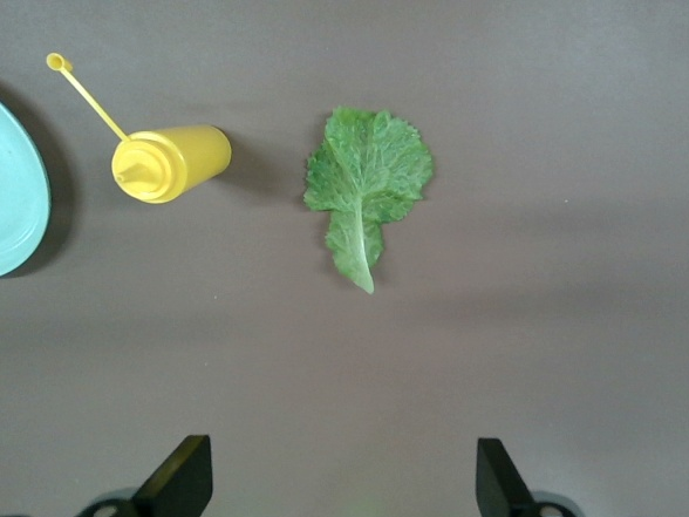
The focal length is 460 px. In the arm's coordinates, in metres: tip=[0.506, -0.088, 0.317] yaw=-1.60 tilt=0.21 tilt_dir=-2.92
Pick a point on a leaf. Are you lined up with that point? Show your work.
Leaf: pixel (366, 176)
Going straight down, the gripper lands at: (346, 248)
Error right in the image ≈ 0.021 m
Error up in the image ≈ 0.069 m
Image right, in the arm's axes = (cos(yaw), sin(yaw)) = (cos(-1.60), sin(-1.60)) = (-0.029, -1.000)
Image up, in the arm's axes = (-sin(yaw), cos(yaw)) = (1.000, -0.029)
Move = error right · image right + error up · image up = 0.021 · (-0.029, -1.000) + 0.069 · (1.000, -0.029) = (0.068, -0.023) m
Goal = tip + move = (0.506, -0.088) + (0.068, -0.023) = (0.574, -0.111) m
Distance to move = √(0.068² + (-0.023)²) = 0.072 m
Lined up (within 0.02 m)? 0.072 ≥ 0.02, so no
